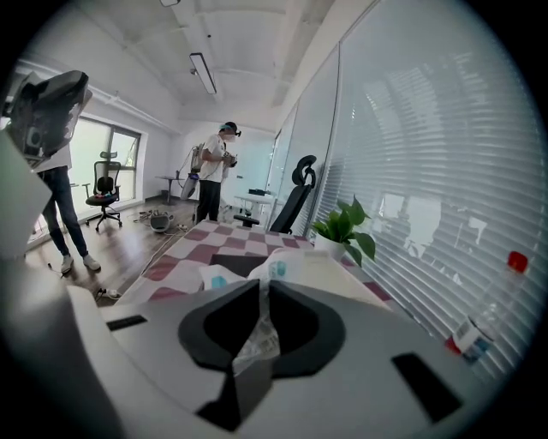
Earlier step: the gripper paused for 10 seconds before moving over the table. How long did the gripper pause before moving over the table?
The gripper paused for 10 seconds.

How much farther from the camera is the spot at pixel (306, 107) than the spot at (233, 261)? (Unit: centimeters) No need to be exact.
Around 97 cm

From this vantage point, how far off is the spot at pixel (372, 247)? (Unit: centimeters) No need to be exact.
Around 24 cm

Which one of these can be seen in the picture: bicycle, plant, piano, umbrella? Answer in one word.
Plant

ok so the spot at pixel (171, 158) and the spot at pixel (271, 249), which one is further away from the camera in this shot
The spot at pixel (171, 158)

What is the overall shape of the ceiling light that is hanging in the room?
The ceiling light is long, narrow and rectangular.

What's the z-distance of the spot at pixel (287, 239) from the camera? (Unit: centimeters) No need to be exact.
Around 55 cm

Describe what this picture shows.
A wide-angle view of a bright office shows a checkered tabletop with a potted plant, a clear bottle with a red cap beside window blinds, office chairs, and people standing in the background.

